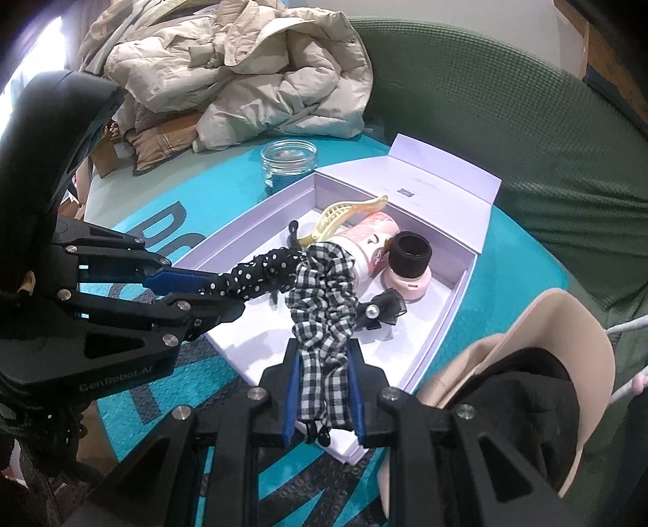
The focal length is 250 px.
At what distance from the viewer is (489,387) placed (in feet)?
0.470

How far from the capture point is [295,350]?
0.101 m

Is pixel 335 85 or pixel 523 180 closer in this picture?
pixel 523 180

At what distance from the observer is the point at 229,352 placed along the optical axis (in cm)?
21.5

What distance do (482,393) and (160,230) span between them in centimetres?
44.5

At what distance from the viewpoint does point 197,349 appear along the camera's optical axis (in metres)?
0.220

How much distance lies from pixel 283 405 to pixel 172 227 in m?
0.355

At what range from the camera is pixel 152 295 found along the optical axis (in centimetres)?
25.7

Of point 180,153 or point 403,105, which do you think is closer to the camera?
point 403,105

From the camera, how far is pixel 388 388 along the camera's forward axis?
0.078 m

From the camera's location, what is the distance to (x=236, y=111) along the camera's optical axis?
0.443 m

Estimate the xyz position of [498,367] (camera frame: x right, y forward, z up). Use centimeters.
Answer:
(14.5, 15.7, -7.1)

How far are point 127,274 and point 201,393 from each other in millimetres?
135

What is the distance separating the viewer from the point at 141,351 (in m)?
0.070

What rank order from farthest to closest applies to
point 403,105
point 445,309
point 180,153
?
1. point 180,153
2. point 403,105
3. point 445,309

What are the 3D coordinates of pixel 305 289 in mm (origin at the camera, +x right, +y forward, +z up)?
(-7, 114, -4)

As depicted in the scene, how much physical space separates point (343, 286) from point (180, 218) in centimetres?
33.9

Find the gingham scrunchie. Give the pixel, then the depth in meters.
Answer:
(320, 300), 0.113 meters
